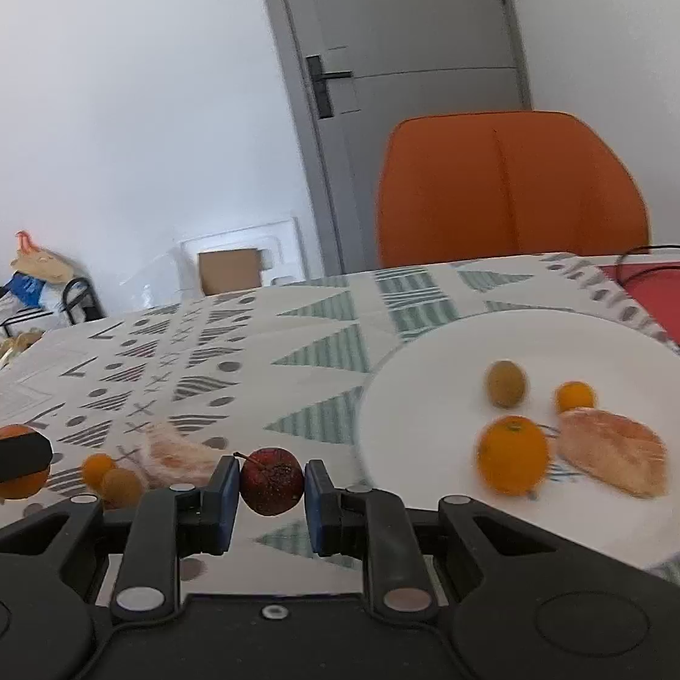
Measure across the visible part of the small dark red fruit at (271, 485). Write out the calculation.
True span: about 1.9 cm
Edges: (269, 448), (273, 515)
Span in the image = sqrt((273 - 269)^2 + (515 - 448)^2) = 67 px
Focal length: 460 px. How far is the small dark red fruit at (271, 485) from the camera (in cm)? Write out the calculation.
Depth = focal length * true span / span in the image = 460 * 1.9 / 67 = 13.0 cm
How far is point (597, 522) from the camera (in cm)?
16.2
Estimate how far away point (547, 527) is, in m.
0.171
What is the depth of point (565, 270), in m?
0.388
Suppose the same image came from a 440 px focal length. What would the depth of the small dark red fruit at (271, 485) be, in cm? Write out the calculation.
Depth = focal length * true span / span in the image = 440 * 1.9 / 67 = 12.5 cm
